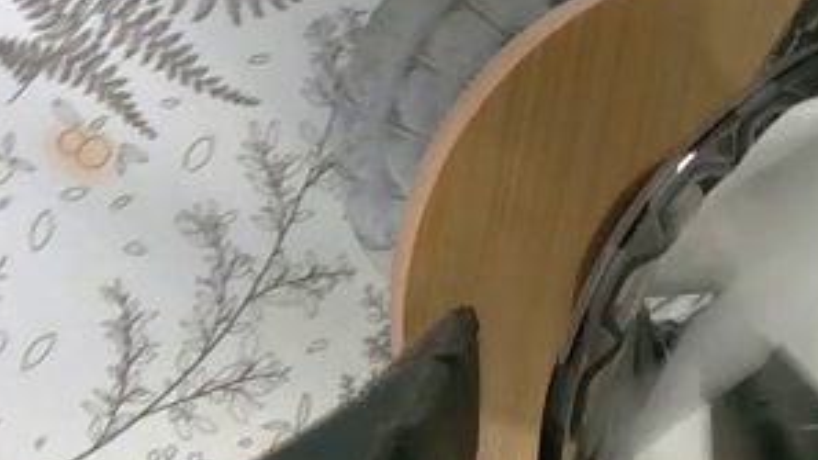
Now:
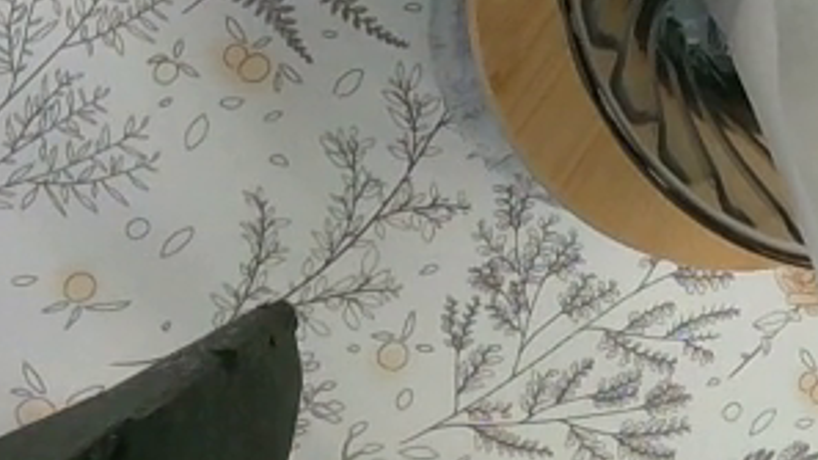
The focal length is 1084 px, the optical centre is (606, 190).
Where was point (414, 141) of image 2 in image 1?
[281, 208]
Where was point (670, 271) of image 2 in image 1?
hidden
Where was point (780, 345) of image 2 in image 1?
hidden
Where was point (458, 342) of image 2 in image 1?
hidden
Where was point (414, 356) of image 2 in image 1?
hidden
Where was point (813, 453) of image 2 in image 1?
out of view
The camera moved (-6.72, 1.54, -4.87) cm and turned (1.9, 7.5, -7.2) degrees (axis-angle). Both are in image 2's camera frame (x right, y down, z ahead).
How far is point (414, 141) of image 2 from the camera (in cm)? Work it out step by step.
Same point in image 1: (281, 208)
Lens distortion: small
Corrected for the turn = (281, 208) rotated by (-1.9, -7.5, 7.2) degrees = (117, 194)
Shift in x = 117 − 414 = -297 px
Pixels from centre = 117 − 606 = -489 px
Depth = (focal length × move right − pixels from centre × move ahead) ÷ shift = (1084 × (-6.72) − (-489) × (-4.87)) ÷ (-297) = (-7284.48 − 2381.43) ÷ (-297) = -9665.91 ÷ (-297) = 32.5 cm
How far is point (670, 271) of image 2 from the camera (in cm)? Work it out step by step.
Same point in image 1: hidden, so can't triangulate
Depth ≈ 34.5 cm
